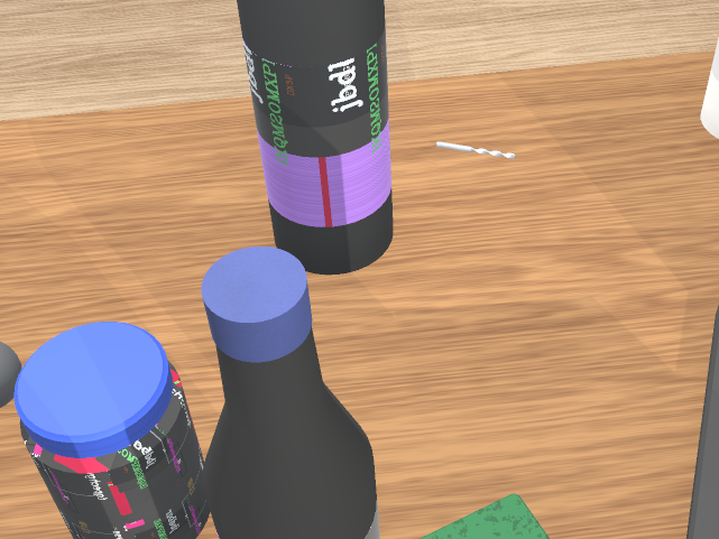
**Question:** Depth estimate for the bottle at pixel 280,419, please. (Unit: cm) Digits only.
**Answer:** 30.1

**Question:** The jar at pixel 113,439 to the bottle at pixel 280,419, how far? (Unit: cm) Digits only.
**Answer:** 12.7

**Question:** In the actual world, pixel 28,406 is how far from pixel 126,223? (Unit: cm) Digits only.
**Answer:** 25.4

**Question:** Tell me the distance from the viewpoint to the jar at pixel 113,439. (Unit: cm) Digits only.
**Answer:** 40.1

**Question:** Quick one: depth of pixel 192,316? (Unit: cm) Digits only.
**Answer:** 58.6

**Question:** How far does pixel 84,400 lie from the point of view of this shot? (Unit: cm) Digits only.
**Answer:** 40.9

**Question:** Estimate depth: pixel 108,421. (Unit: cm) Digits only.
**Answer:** 40.1

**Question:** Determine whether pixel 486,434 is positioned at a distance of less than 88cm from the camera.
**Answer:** yes

